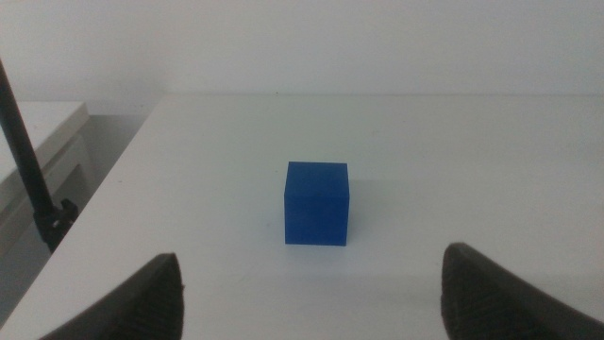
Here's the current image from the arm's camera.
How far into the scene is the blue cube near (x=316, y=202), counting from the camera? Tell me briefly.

Measured from the camera, the blue cube near (x=316, y=202) is 0.327 m away.

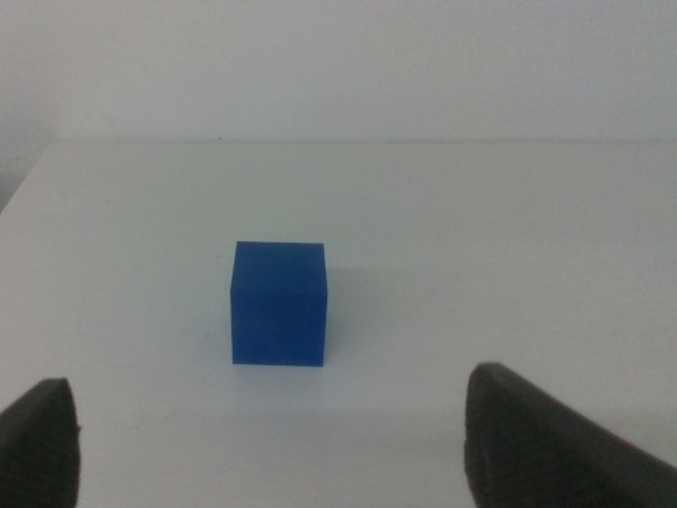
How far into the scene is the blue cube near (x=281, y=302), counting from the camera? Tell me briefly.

Measured from the camera, the blue cube near (x=281, y=302) is 0.328 m away.

